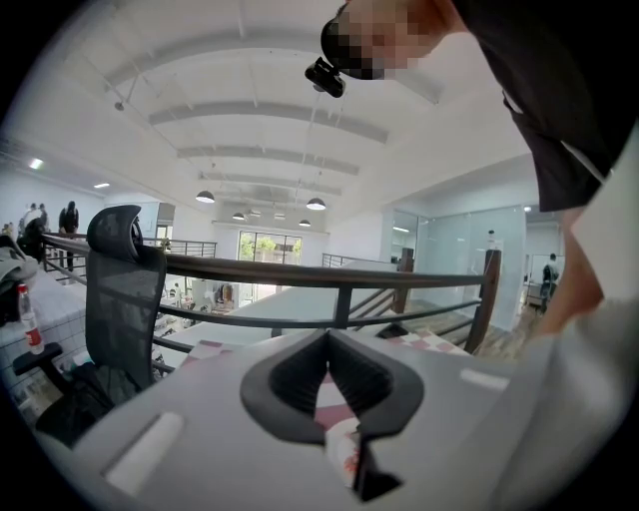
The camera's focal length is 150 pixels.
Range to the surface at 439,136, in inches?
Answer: Roughly 62.2 in.
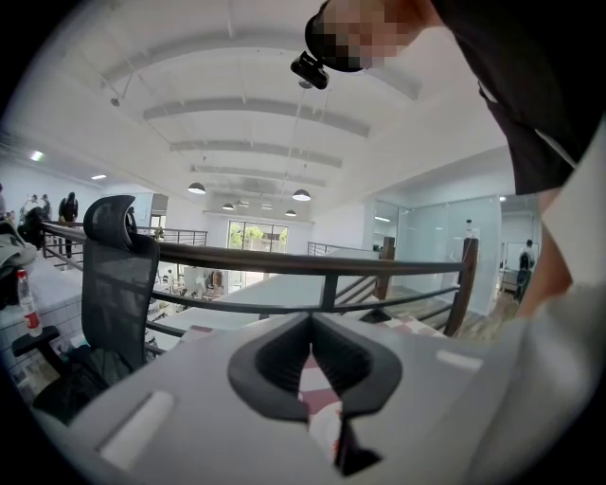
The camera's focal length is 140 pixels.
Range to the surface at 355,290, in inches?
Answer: Roughly 92.4 in.
